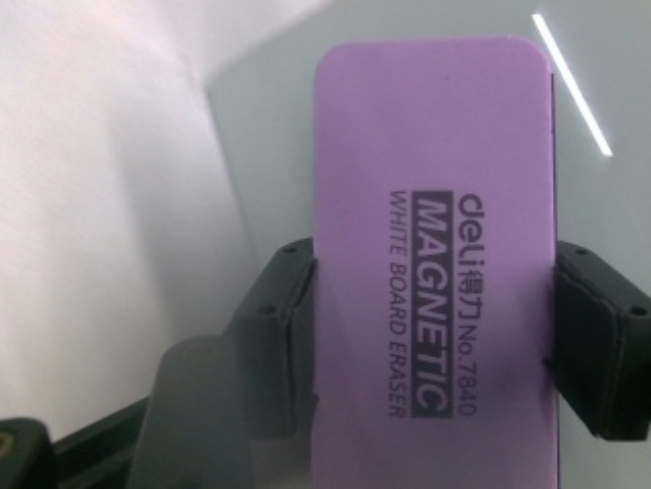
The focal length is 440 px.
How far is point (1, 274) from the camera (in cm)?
9.6
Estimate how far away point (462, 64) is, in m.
0.080
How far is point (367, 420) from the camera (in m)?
0.078
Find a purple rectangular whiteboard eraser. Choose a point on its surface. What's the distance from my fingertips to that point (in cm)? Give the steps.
Where the fingertips would meet: pixel (424, 278), depth ≈ 11.2 cm
Purple rectangular whiteboard eraser: pixel (434, 219), depth ≈ 7.9 cm
Ahead = object depth − fingertip depth = 7.9 − 11.2 = -3.3 cm
Right of the fingertips ≈ -0.1 cm
Down from the fingertips ≈ -1.3 cm
Distance = √(ahead² + right² + down²) = √((-3.3)² + (-0.1)² + (-1.3)²) = 3.5 cm
